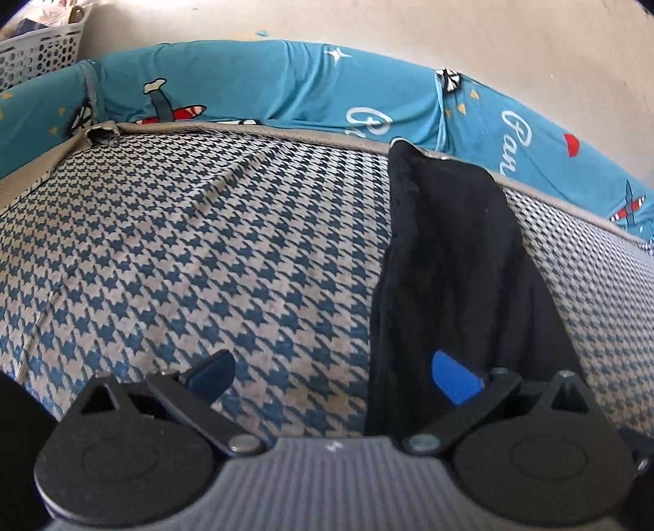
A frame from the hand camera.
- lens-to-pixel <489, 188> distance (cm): 38.2
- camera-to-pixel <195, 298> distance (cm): 20.0
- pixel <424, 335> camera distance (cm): 20.3
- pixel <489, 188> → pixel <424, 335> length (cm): 29.5
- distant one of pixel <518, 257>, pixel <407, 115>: pixel <407, 115>
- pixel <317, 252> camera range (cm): 26.5
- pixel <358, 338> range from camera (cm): 20.4
